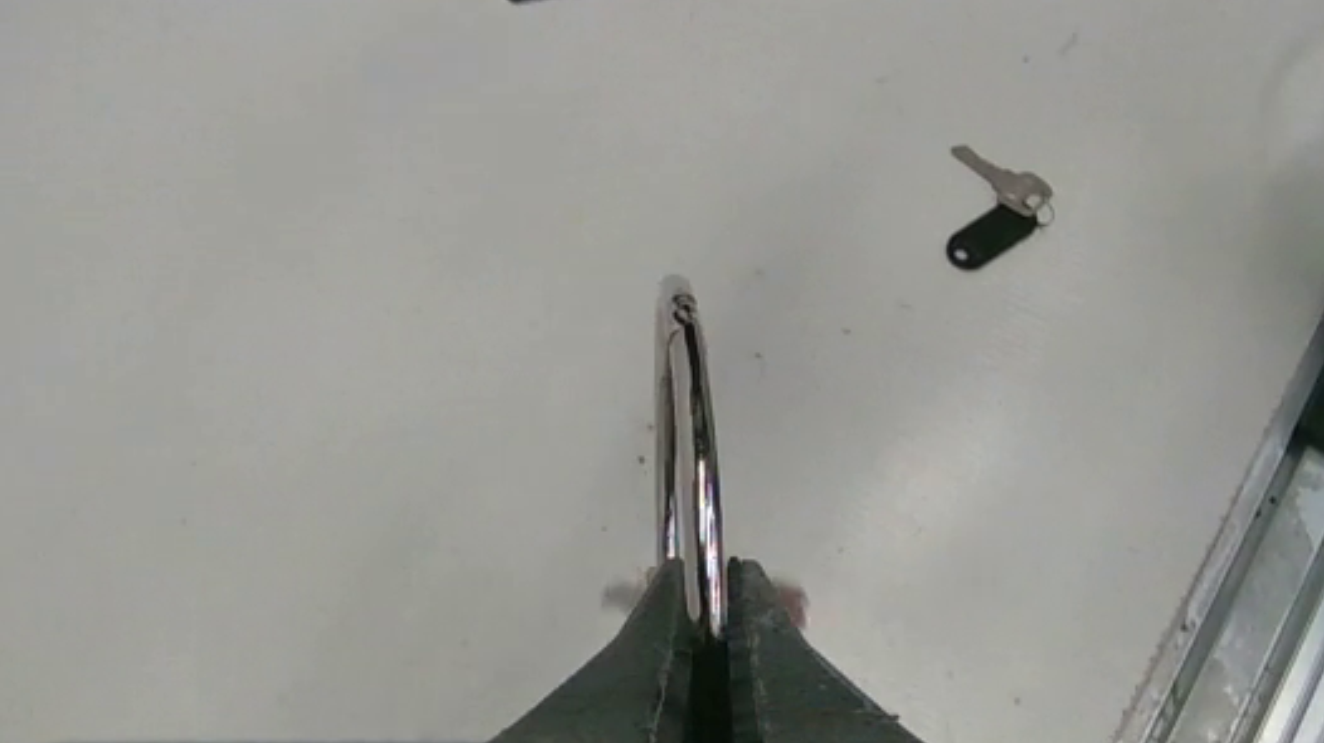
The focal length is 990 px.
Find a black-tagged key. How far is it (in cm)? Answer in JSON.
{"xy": [1003, 230], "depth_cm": 47.0}
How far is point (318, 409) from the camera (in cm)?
46.1
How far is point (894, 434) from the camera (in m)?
0.444
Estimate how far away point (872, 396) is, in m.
0.450
